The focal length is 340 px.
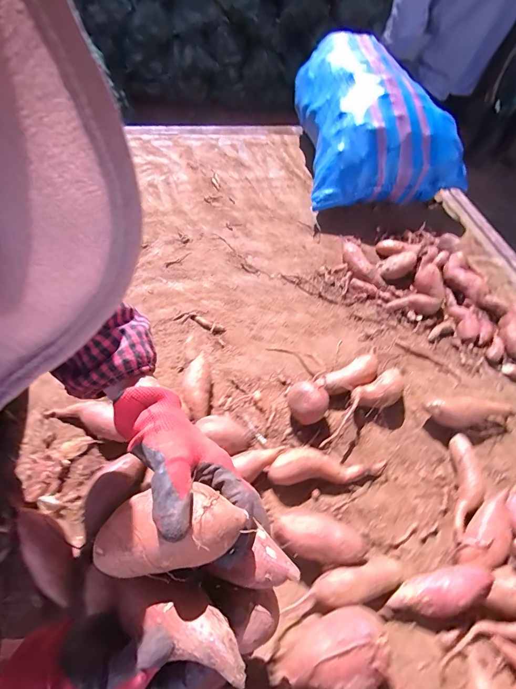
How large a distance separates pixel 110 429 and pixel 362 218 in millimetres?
908

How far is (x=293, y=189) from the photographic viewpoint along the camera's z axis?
1056mm

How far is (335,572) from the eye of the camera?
0.456 meters

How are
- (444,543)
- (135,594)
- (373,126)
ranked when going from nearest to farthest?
(135,594) → (444,543) → (373,126)

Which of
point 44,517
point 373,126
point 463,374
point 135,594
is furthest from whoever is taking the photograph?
point 373,126

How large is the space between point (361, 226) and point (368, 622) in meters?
0.949

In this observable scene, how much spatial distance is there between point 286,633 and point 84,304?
19.94 inches

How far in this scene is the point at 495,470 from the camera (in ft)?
1.945

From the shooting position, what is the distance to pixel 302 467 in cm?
52.9

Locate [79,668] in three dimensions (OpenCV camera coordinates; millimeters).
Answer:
(-134, 242, 254)

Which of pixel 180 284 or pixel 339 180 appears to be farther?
pixel 339 180

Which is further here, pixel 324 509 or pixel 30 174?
pixel 324 509

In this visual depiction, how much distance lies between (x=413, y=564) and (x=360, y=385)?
283mm

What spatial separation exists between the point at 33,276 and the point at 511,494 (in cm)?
68.1

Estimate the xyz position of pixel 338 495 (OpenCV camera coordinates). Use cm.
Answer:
(13.1, 24.4, 55.1)

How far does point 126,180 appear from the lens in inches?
4.03

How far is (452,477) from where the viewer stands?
0.574m

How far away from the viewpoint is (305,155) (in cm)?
118.4

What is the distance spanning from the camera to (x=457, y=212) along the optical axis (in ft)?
3.517

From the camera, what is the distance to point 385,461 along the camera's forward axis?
22.93 inches

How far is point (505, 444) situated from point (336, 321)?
389 millimetres

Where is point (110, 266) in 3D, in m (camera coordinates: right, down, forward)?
(-0.056, -0.029, 0.129)

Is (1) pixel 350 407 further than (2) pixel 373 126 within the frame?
No
